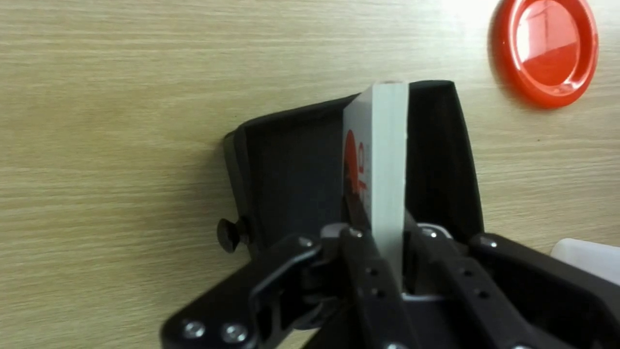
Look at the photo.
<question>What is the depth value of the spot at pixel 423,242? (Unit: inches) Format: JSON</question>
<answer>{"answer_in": 4.8}</answer>
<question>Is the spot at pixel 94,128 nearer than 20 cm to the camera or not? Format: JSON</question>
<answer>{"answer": false}</answer>
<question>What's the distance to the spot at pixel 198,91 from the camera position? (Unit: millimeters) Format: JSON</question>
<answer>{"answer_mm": 259}</answer>
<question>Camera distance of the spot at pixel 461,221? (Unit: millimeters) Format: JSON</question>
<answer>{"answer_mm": 284}</answer>
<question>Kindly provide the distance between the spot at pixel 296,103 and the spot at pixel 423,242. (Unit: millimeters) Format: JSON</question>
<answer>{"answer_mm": 189}</answer>
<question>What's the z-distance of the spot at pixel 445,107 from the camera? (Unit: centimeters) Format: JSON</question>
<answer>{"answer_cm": 26.8}</answer>
